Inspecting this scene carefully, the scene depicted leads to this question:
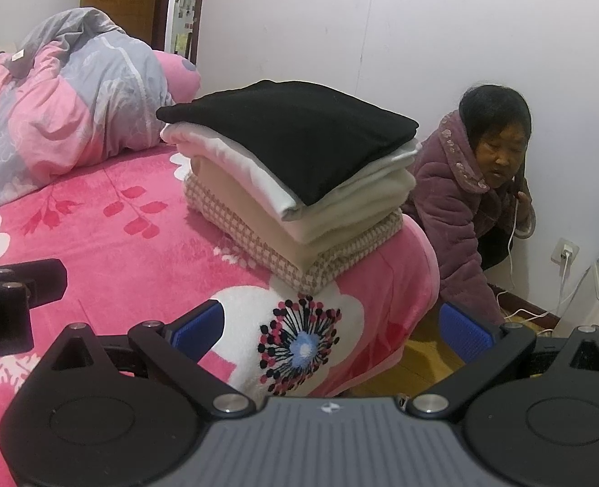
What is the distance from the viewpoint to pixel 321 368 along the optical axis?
410 millimetres

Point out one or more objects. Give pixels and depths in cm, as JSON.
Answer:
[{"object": "black garment", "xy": [297, 131], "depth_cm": 32.4}, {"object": "purple padded coat", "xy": [469, 204], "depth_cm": 70.1}]

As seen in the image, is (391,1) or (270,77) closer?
(391,1)

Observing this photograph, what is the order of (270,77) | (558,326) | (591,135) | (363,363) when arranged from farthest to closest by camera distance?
(270,77)
(558,326)
(591,135)
(363,363)

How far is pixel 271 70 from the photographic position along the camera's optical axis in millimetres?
1505

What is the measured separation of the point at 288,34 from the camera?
4.456 feet

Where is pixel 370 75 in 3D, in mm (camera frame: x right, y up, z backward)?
(269, 657, -1183)

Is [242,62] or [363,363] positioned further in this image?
[242,62]

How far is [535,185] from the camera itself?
3.037 ft

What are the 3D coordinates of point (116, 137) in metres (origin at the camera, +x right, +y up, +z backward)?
(-0.424, 0.233, -0.664)

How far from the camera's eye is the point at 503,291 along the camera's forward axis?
3.674 feet

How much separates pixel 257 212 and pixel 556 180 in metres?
1.029

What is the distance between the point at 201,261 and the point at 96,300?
151 millimetres

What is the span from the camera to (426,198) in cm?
72.0

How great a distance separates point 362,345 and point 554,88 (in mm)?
997

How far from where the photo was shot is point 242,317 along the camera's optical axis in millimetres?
358

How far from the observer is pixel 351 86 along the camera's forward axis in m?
1.255

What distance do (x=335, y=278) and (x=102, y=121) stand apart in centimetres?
59.3
